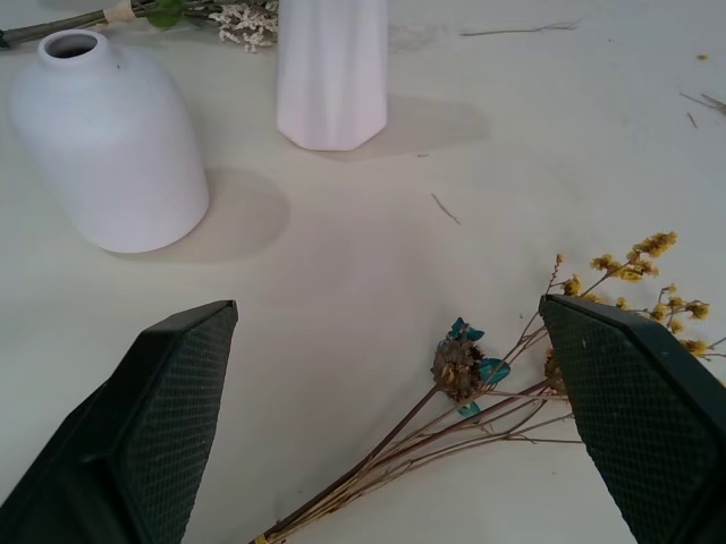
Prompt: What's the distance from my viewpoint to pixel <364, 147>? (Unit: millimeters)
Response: Around 302 millimeters

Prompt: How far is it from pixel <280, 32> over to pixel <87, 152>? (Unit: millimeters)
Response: Around 128 millimeters

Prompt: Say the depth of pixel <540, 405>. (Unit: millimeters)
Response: Around 207 millimeters

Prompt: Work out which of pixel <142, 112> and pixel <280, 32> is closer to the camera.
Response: Pixel <142, 112>

